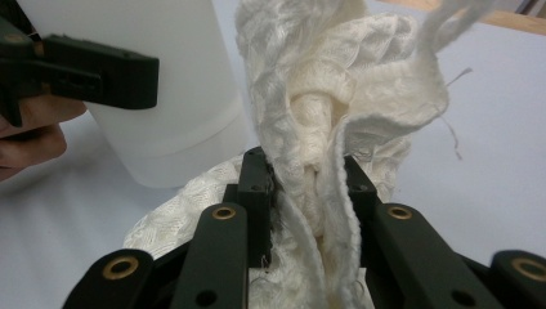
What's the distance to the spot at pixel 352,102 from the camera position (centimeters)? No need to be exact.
The depth is 9 centimeters.

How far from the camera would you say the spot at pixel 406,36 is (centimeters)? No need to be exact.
Looks like 9 centimeters.

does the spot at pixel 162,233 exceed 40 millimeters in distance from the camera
yes

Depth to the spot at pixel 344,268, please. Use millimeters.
75 millimeters.

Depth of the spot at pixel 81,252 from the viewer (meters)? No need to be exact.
About 0.18 meters from the camera.

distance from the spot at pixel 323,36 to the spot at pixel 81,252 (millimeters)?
193 millimeters or so.

